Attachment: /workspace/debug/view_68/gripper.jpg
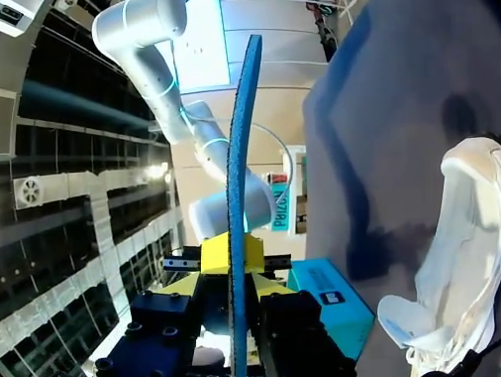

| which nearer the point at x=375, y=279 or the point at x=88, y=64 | The point at x=375, y=279 |
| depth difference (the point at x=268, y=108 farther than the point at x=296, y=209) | 0.30m |
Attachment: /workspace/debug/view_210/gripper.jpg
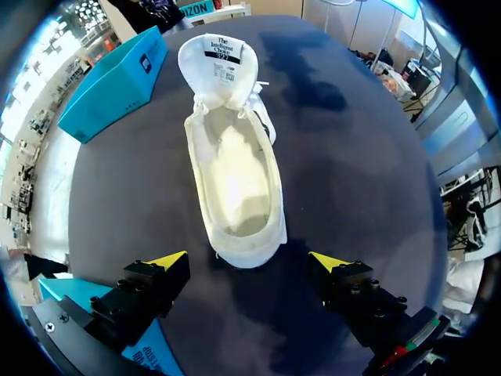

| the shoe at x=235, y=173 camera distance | 0.21m |
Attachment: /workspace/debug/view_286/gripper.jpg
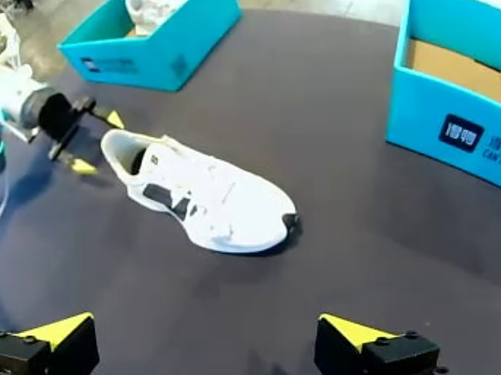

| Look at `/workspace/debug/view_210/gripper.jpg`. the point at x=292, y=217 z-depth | 0.21m |
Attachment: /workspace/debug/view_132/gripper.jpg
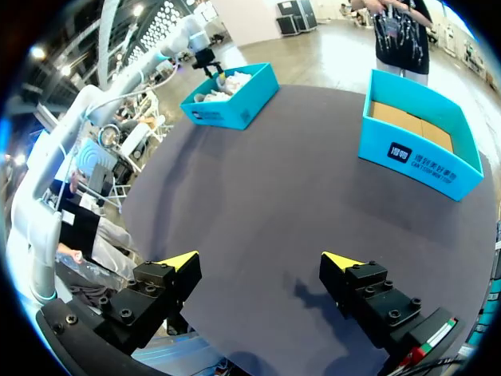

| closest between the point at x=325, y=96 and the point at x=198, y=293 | The point at x=198, y=293 |
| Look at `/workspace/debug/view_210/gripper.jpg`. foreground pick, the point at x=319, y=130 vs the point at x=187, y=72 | The point at x=187, y=72 |
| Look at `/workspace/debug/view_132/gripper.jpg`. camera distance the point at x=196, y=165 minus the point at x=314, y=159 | 0.20m |
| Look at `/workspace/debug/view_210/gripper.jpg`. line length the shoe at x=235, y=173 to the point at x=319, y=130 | 0.16m |
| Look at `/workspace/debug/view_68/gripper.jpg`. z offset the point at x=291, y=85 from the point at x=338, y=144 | 1.42m |
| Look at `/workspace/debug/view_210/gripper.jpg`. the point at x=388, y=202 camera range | 0.20m |
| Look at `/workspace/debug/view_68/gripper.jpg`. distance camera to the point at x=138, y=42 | 0.28m |
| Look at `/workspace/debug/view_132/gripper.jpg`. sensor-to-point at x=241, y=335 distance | 0.29m |
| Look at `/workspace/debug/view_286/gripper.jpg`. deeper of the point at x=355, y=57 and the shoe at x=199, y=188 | The point at x=355, y=57 |
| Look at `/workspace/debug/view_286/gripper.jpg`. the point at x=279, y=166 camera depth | 0.45m |
